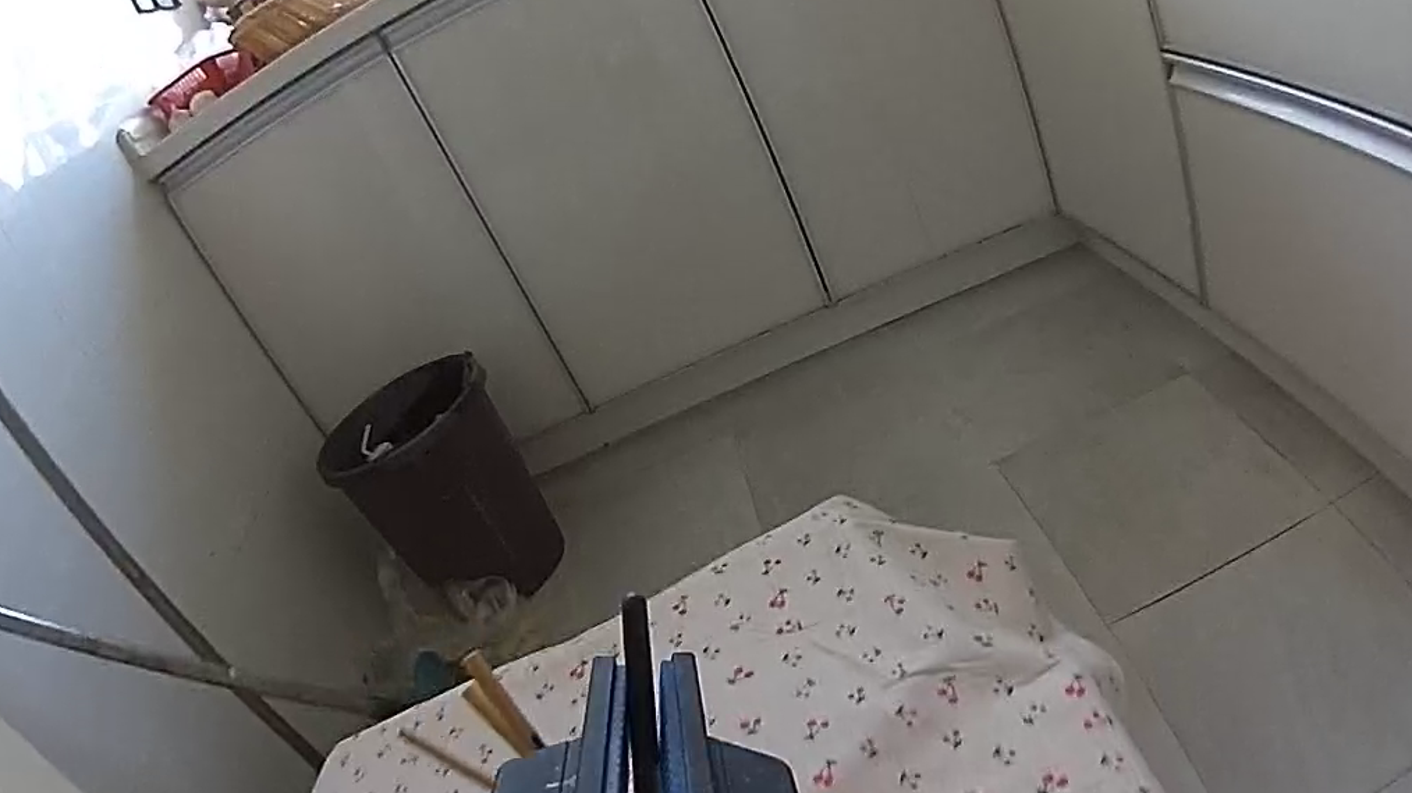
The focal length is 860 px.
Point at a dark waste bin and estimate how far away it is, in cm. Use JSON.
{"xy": [422, 457], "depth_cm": 101.2}
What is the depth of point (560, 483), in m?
1.38
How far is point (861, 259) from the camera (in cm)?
122.5
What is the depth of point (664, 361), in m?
1.29
